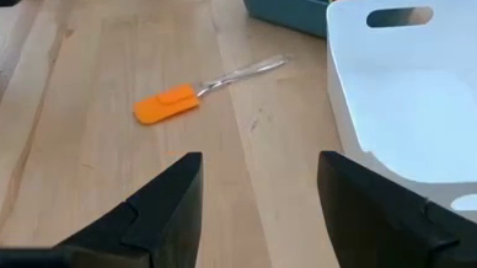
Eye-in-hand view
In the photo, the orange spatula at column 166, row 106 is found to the left of the gripper.
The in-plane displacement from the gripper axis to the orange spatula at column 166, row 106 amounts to 6 centimetres left and 8 centimetres down.
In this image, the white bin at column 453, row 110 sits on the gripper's right.
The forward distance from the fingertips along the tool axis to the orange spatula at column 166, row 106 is 25 centimetres.
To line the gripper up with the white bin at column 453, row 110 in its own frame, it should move 19 centimetres right and 7 centimetres down.
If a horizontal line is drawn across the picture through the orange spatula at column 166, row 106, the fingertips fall below it.
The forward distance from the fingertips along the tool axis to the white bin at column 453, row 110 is 22 centimetres.
